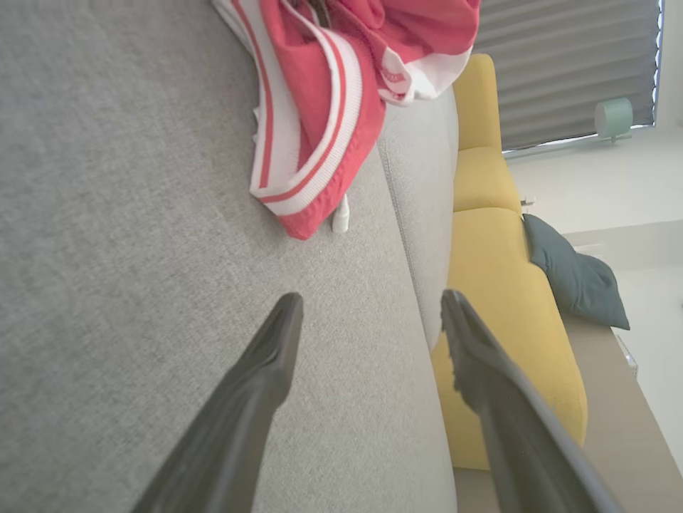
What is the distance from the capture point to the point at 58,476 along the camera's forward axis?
0.098 metres

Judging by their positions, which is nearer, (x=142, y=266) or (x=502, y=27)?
(x=142, y=266)

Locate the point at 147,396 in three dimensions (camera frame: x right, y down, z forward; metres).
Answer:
(-0.066, 0.048, 0.121)

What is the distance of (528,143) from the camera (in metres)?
3.377

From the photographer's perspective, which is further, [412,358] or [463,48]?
[412,358]

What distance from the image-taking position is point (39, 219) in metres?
0.100

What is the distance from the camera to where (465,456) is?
825 mm

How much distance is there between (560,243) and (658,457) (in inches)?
29.04

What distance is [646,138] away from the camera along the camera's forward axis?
2758mm

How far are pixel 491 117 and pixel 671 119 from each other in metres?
1.966

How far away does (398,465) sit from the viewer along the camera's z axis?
303 mm

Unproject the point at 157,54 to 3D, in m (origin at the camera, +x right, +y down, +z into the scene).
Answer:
(-0.069, -0.076, 0.137)

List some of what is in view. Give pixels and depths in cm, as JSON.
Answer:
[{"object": "garment", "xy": [321, 106], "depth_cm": 15.3}, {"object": "teal pillow", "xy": [575, 278], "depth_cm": 119.3}]

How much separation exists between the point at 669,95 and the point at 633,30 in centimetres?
66.8

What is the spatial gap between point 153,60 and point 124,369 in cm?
11.1

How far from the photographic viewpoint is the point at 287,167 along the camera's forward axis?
0.534 feet

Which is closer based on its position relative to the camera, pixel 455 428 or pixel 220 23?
pixel 220 23

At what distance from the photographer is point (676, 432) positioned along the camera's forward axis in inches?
39.60
